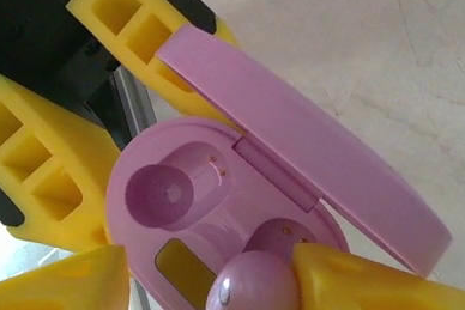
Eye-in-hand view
Prompt: Would the centre of the photo get closer to the lid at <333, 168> if the lid were nudged slightly leftward?
[A] yes
[B] no
Response: A

Prompt: Cropping slivers off the image's upper edge, which object is lost sooner, the earbud at <253, 298> or the lid?
[A] the lid
[B] the earbud
Response: A

Prompt: With the gripper at the image centre, which of its sides is more likely to bump the lid, left or right?
[A] left
[B] right
Response: B

